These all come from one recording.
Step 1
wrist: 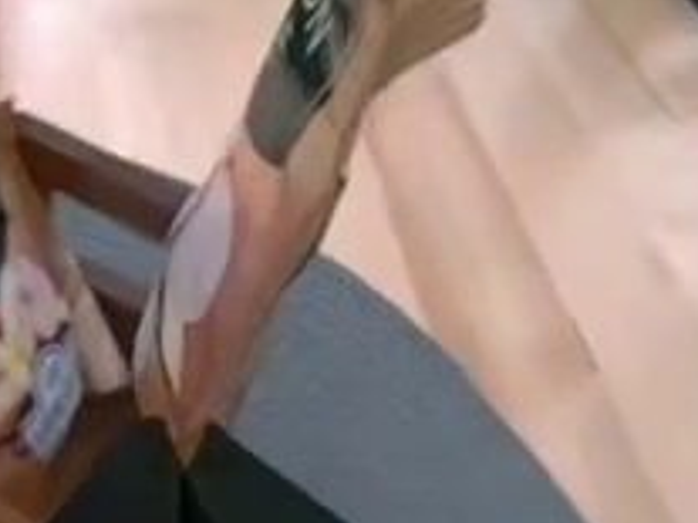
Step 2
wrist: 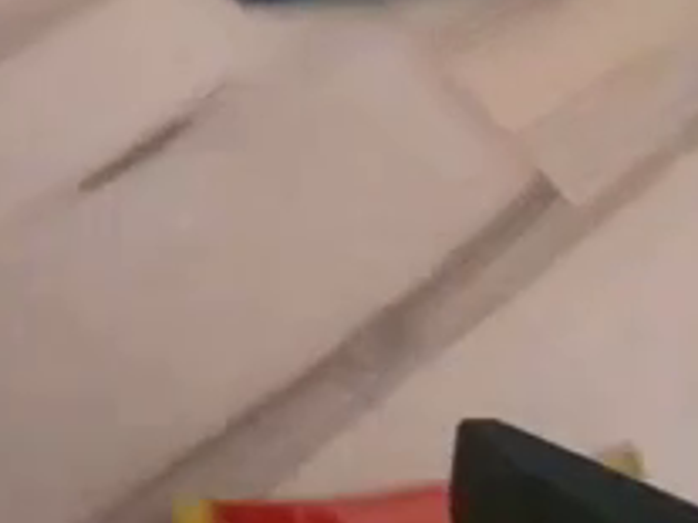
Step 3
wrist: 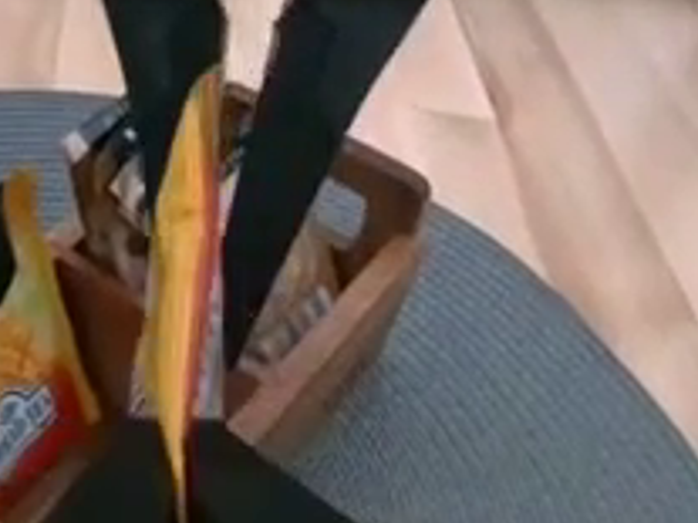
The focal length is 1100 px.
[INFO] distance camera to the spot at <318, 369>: 280 millimeters
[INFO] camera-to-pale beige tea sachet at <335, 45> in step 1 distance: 101 millimeters
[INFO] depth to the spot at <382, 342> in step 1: 320 millimeters
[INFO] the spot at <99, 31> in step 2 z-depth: 155 millimeters
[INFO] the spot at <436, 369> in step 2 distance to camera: 156 millimeters
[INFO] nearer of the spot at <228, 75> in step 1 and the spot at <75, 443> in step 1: the spot at <75, 443> in step 1
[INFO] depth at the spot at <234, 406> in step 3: 269 millimeters
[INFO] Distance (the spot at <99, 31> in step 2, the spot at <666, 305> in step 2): 92 millimeters
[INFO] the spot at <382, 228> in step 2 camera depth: 161 millimeters
